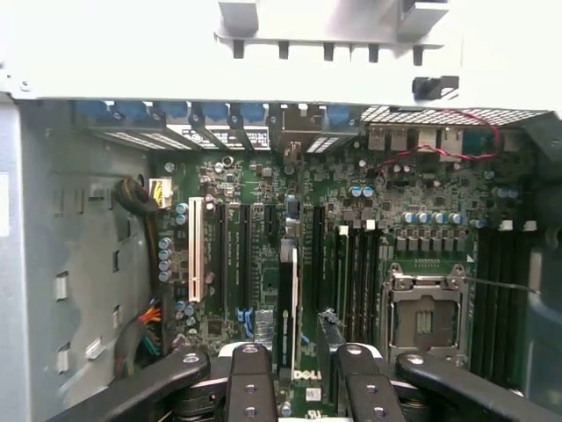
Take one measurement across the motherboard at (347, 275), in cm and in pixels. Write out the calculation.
Physical size ≈ 27.1 cm
Edges: (174, 289), (487, 264)
Size in the image = √((487 − 174)² + (289 − 264)²) = 314 px
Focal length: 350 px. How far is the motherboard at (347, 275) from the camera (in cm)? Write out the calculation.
Distance from the camera = focal length × physical size ÷ size in the image = 350 × 27.1 ÷ 314 = 30.2 cm
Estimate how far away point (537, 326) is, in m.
0.29
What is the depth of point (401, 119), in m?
0.24
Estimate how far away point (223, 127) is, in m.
0.19
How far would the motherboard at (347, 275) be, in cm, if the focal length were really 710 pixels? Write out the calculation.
Distance from the camera = focal length × physical size ÷ size in the image = 710 × 27.1 ÷ 314 = 61.3 cm
